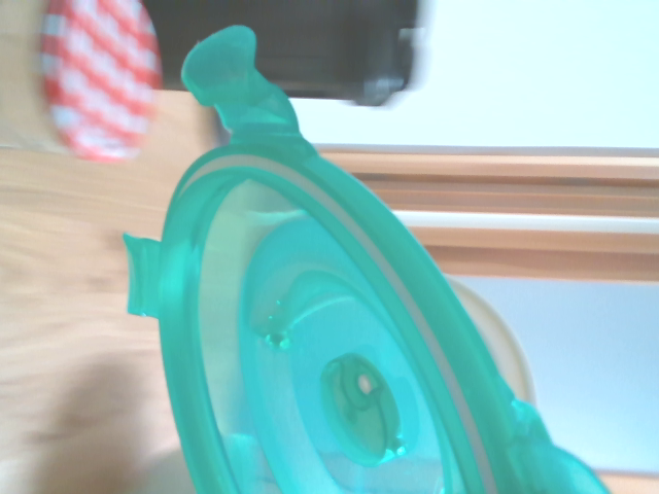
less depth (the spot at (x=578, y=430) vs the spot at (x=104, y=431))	the spot at (x=104, y=431)
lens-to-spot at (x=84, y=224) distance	442 millimeters
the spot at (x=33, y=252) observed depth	392 millimeters
